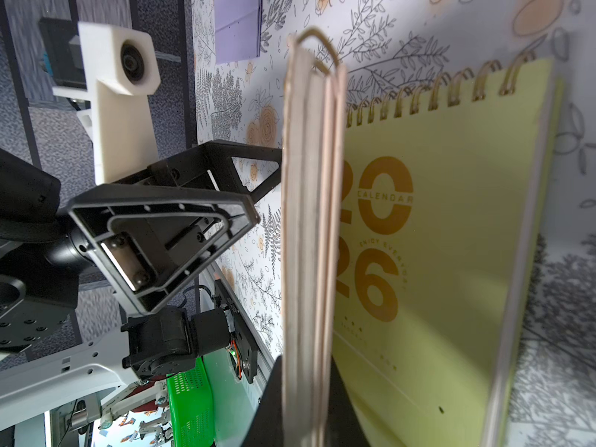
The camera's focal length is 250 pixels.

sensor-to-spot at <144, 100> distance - 6.7 inches
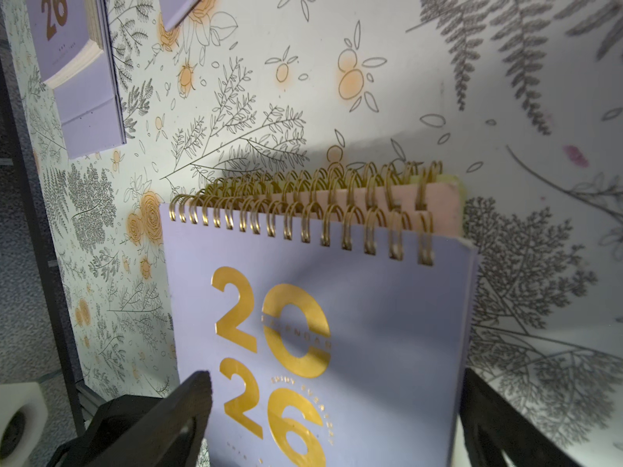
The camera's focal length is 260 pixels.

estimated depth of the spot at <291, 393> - 4.3 inches
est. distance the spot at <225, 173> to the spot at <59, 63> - 10.3 inches
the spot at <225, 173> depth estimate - 7.1 inches
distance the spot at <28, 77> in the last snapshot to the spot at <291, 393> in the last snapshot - 21.9 inches
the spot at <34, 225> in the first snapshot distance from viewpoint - 6.8 inches
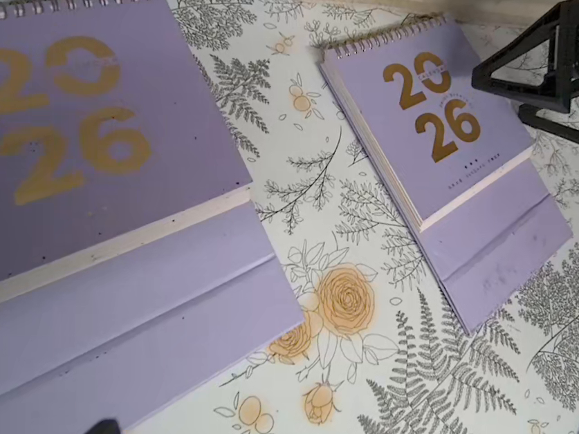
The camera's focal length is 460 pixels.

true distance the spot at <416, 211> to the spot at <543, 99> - 4.4 inches
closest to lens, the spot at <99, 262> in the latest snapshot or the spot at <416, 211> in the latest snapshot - the spot at <99, 262> in the latest snapshot
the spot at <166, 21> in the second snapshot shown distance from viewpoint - 7.5 inches
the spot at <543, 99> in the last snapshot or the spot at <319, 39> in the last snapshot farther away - the spot at <319, 39> in the last snapshot
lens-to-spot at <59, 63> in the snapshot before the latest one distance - 11.4 inches
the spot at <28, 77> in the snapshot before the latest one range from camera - 15.8 inches
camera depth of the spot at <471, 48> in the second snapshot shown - 3.6 inches
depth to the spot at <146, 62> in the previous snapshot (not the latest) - 8.5 inches
